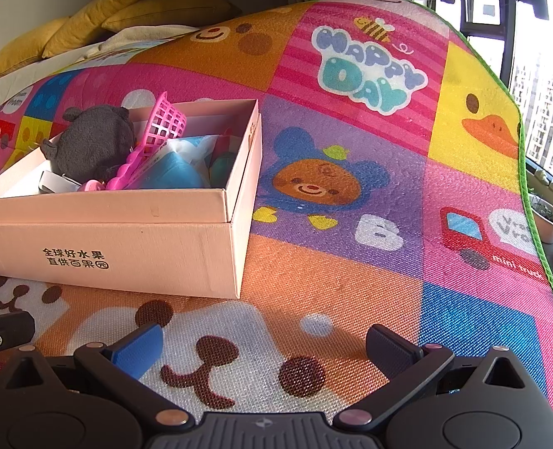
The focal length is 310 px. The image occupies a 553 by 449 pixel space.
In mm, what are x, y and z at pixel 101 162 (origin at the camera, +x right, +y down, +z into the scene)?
(-144, -55, 227)

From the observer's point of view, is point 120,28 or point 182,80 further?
point 120,28

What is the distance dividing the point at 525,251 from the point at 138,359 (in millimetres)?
314

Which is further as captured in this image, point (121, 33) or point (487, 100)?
point (121, 33)

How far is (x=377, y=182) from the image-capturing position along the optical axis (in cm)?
29.4

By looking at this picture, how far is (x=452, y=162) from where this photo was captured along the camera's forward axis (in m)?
0.315

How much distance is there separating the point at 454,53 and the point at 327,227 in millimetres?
337

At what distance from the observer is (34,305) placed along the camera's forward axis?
0.498ft

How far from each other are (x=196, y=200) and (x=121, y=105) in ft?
0.908

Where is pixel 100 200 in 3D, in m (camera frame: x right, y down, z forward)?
(-0.083, -0.013, 0.132)

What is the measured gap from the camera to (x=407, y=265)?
7.82 inches

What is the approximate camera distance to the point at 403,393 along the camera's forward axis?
59mm

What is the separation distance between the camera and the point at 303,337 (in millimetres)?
150

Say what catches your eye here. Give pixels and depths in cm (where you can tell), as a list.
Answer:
- dark grey plush toy (97, 141): 22.5 cm
- pink cardboard box (114, 247): 14.6 cm
- colourful play mat (364, 222): 23.8 cm
- pink plastic net scoop (160, 135)

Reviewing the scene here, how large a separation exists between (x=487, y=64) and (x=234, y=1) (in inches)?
34.50

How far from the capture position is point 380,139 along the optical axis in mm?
323

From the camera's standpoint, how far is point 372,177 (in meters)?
0.299

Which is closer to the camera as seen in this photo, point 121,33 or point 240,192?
point 240,192
